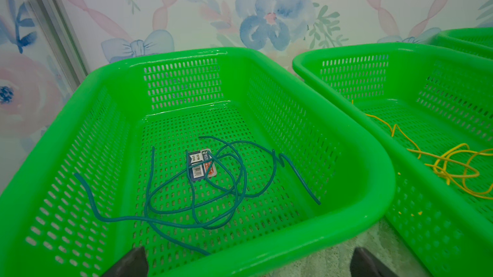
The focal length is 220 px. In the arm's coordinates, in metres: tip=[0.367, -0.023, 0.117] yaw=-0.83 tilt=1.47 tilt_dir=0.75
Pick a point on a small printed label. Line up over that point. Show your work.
Small printed label: pixel (199, 156)
Going straight down, the gripper lands at: (251, 271)
Offset right in the image ≈ -0.076 m
Offset up in the image ≈ 0.188 m
Image right, in the arm's axes = (cos(yaw), sin(yaw)) = (cos(-0.83), sin(-0.83)) = (0.675, -0.738)
Image up, in the arm's axes = (-sin(yaw), cos(yaw)) = (0.738, 0.675)
Move = offset right · image right + offset up · image up = -0.076 · (0.675, -0.738) + 0.188 · (0.738, 0.675) = (0.087, 0.183) m
Goal = tip + move = (0.367, -0.023) + (0.087, 0.183) = (0.454, 0.160) m
Length of the move = √(0.087² + 0.183²) = 0.203 m
Lined up before moving (within 0.02 m)? 0.203 ≥ 0.02, so no
